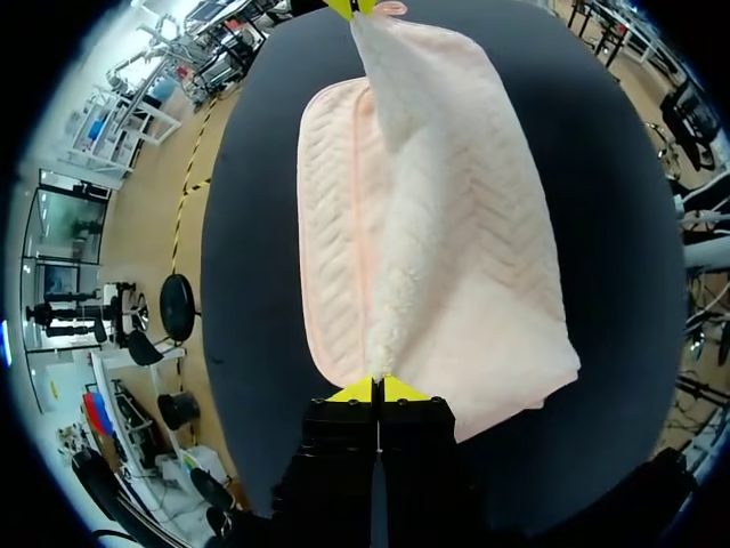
The z-distance from the camera to point <355, 169> is 21 cm.
Relative to the camera, point <540, 153> sits at a depth of 18 cm.
The distance from the towel at <445, 251> to point <302, 284> is 13 cm.
In this image, point <302, 284> is behind point <461, 284> by roughly 5 cm.
Between point <193, 169> and point <532, 182>, the one that lies farther from the camera is point <193, 169>.
Measured from the camera, the towel at <445, 251> is 15 cm away.
The distance from the camera to point <510, 268> comes out to 16 cm.
